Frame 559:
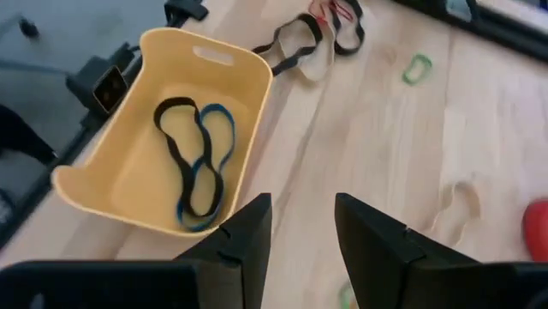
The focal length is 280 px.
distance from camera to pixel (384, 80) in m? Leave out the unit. 0.43
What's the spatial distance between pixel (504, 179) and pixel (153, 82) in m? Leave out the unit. 0.48
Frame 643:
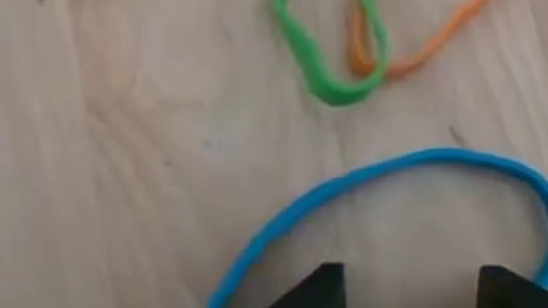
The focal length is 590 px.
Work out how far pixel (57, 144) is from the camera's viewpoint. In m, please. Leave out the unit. 0.10
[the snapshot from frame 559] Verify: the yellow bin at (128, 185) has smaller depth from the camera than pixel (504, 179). yes
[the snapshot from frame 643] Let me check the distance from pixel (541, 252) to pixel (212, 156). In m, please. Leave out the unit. 0.06
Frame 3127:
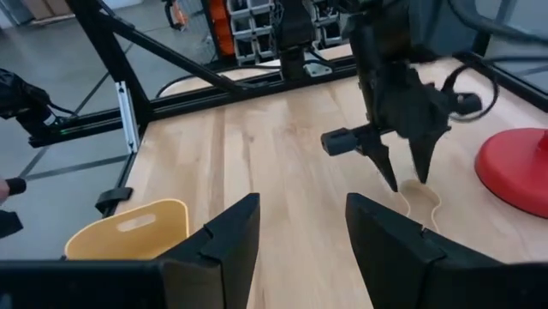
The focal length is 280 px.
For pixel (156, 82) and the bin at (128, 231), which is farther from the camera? pixel (156, 82)
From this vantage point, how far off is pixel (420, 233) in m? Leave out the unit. 0.07
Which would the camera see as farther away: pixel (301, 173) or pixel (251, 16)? pixel (251, 16)
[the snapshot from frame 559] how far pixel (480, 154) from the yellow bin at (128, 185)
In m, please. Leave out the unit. 0.47
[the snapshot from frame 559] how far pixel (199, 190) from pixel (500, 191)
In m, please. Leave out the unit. 0.40
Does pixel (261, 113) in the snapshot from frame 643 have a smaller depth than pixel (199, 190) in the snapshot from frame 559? yes
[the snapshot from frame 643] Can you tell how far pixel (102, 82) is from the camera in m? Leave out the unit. 0.10
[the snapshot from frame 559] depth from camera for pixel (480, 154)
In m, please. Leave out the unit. 0.40
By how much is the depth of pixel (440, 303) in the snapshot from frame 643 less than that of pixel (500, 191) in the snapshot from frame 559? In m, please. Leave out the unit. 0.28
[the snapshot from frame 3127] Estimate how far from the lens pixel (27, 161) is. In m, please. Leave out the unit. 2.10
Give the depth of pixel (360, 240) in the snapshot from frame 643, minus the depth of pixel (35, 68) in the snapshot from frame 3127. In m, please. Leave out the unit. -3.50
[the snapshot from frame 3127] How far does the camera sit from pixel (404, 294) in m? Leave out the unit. 0.07
